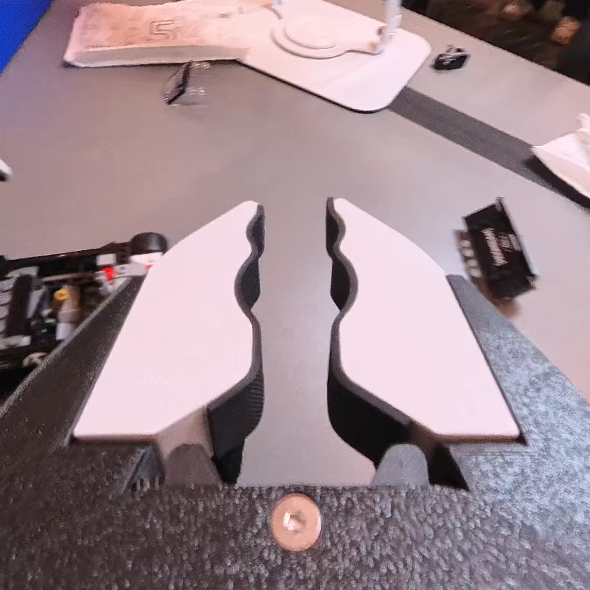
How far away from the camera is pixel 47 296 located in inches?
8.65

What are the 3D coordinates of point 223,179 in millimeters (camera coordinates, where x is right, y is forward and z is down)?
(-54, 302, -91)

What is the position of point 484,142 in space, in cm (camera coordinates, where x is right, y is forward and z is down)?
(16.8, 35.0, -14.0)

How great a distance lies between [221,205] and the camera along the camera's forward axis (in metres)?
0.290

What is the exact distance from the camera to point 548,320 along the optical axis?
268 mm

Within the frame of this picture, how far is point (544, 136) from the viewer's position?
1.188 ft

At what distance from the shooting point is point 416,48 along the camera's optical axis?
0.411 meters

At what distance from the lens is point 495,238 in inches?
10.61

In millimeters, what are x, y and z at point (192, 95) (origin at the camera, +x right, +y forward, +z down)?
(-92, 345, -182)

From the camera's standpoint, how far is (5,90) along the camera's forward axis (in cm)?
32.8

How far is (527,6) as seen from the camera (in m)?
1.940

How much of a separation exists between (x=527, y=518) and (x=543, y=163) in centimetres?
36.8

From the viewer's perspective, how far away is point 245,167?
310 millimetres
